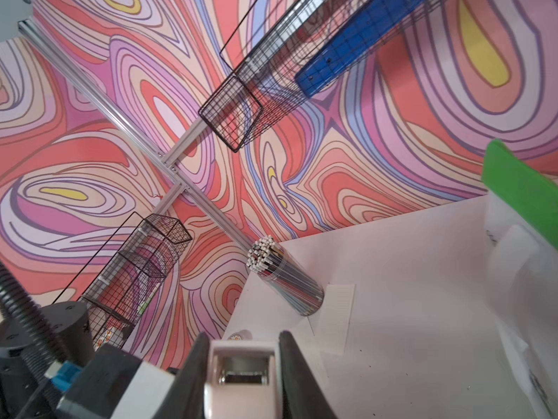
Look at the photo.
Is the pen cup @ (282, 276) further away from the camera than the spot at pixel (278, 309)? Reply YES or NO. NO
the spot at pixel (44, 277) further from lens than the spot at pixel (100, 217)
Reply YES or NO. NO
ok so the spot at pixel (315, 139) and the spot at pixel (195, 256), which one is further away from the camera in this shot the spot at pixel (195, 256)
What's the camera depth reading for the spot at pixel (395, 175)? 565 millimetres
what depth is the spot at pixel (259, 16) at 432 millimetres
Tell me the distance between the spot at pixel (395, 175) and the pen cup @ (282, 276). 327 millimetres
